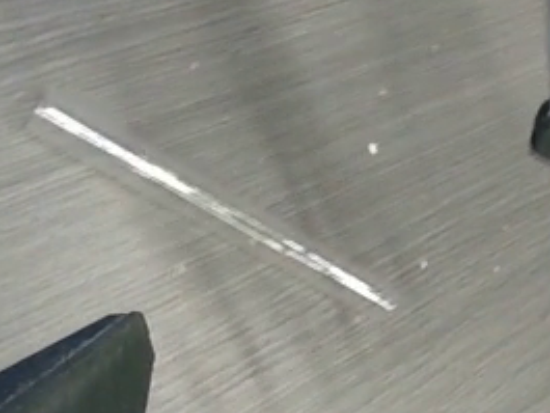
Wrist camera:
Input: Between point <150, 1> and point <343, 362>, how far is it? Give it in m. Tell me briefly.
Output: Straight line: 0.178 meters.
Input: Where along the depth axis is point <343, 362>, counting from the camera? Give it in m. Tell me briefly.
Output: 0.409 meters or so.
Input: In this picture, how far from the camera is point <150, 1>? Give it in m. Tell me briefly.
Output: The depth is 0.383 meters.
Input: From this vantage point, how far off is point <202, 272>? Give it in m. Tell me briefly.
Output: About 0.381 meters.
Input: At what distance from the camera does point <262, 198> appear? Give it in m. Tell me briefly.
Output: 0.399 meters, roughly.
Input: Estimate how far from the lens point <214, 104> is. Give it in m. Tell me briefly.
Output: It's 0.393 meters away.
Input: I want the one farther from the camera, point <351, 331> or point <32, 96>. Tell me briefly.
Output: The more distant is point <351, 331>.
